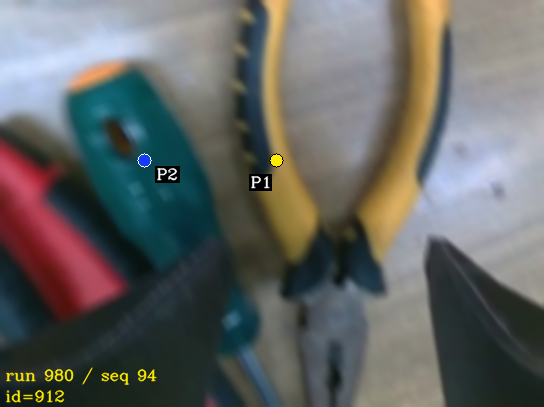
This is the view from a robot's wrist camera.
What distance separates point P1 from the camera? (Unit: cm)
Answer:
Point P1 sits about 15.9 centimetres away.
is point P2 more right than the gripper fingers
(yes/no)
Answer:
No.
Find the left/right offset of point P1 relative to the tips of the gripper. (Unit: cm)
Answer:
1.4 centimetres to the left, roughly.
